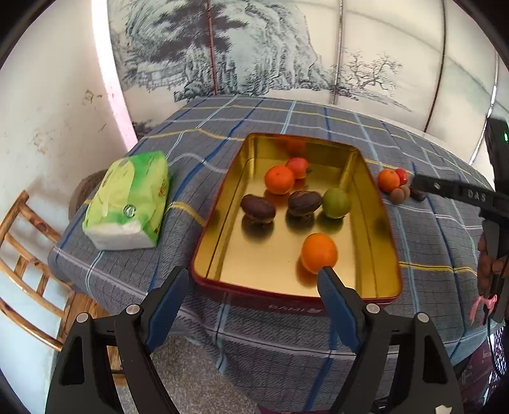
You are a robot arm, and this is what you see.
Which direction should the green tissue pack be nudged, right or left, to bring it sideways toward the red fruit seen at (297,164) in the picture?
[A] right [B] left
=> [A]
If the image were flipped so that left becomes right, which side of the green tissue pack would the dark brown fruit seen at (257,207) be on, right or left?
[A] left [B] right
=> [A]
If a slot were cut just big enough for the dark brown fruit seen at (257,207) to pass through lying flat, could the green tissue pack also pass through it?
[A] no [B] yes
=> [A]
If a robot planned a grasp for the dark brown fruit seen at (257,207) assuming it was the size of the green tissue pack, would it underestimate or overestimate the object's width?
[A] underestimate [B] overestimate
=> [B]
